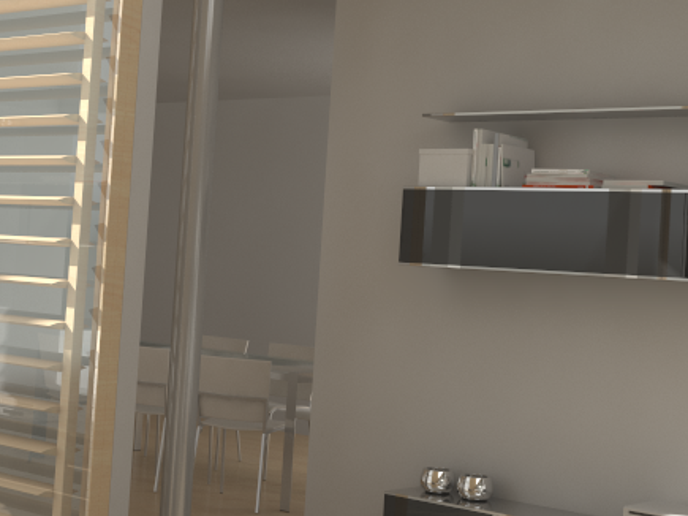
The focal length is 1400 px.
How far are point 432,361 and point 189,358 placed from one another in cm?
103

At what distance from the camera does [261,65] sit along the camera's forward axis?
970 cm

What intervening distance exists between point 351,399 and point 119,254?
4.48ft

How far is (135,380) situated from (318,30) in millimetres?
3431

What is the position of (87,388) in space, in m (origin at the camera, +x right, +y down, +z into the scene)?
(-0.94, 0.48, 5.11)

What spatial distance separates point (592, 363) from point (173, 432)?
162 centimetres

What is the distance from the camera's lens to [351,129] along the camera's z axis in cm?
612

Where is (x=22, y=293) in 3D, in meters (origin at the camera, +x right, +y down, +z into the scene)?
(-1.12, 0.12, 4.86)

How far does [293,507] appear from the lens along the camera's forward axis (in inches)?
305

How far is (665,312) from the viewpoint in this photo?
5168mm

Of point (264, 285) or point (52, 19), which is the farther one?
point (264, 285)

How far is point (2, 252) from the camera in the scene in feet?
15.7

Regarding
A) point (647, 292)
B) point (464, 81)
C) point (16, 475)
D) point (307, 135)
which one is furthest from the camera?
point (307, 135)

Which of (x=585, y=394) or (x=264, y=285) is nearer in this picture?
(x=585, y=394)

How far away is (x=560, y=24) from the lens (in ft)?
18.0

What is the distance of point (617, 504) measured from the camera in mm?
5250

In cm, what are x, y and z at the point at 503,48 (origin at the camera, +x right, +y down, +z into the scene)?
(64, -84, 565)

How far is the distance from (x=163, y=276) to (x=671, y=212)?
7.87 m

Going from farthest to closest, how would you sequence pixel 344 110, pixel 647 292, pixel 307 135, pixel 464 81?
pixel 307 135
pixel 344 110
pixel 464 81
pixel 647 292

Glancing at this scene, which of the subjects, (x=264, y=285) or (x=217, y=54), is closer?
(x=217, y=54)

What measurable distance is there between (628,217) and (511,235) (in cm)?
48

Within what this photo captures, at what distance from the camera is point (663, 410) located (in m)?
5.15

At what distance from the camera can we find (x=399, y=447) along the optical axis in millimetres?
5881
